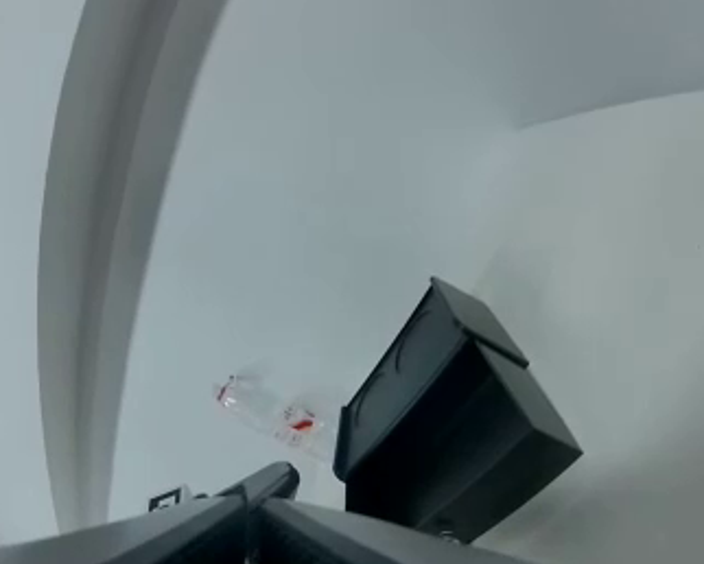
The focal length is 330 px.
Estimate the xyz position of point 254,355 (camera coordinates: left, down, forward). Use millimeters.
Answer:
(202, 153, 665)

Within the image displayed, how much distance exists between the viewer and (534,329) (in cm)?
32.5

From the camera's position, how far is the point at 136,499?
80.2 cm

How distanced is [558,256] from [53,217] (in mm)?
748

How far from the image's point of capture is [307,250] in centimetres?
60.9

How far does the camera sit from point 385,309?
0.640 meters

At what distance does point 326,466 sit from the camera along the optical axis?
27.70 inches

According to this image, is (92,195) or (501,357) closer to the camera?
(501,357)

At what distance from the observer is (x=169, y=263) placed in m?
0.610

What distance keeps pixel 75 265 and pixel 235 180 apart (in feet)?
1.293

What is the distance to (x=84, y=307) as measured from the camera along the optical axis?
61.4 cm

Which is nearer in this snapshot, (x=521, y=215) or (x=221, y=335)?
(x=521, y=215)

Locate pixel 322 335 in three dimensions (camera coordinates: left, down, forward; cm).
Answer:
(5.6, 10.5, 65.4)

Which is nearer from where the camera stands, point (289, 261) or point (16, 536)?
point (289, 261)

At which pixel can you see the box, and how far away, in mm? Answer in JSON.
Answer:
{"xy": [451, 412], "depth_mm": 329}

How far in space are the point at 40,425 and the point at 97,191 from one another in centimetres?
62.4

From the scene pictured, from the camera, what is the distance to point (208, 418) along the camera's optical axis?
2.323 ft

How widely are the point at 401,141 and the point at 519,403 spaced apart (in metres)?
0.473
